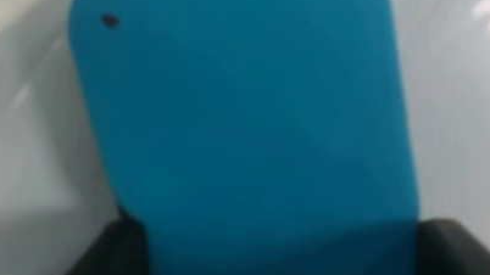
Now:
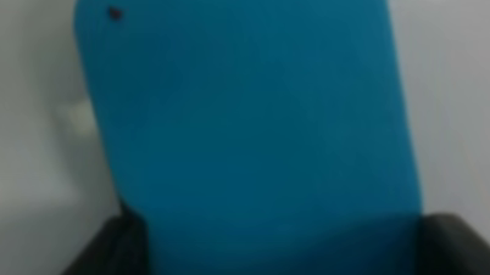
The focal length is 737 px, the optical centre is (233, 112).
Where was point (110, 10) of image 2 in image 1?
moved
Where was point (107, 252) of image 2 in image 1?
on the gripper
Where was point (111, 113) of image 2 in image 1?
moved
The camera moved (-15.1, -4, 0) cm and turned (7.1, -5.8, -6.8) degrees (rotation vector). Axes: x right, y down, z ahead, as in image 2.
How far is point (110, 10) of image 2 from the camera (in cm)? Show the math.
In image 1: it moved, so can't triangulate
Depth by eye ~ 11.7 cm
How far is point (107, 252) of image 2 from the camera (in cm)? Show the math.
In image 1: it moves with the camera, so can't triangulate
Depth by eye ~ 10.9 cm
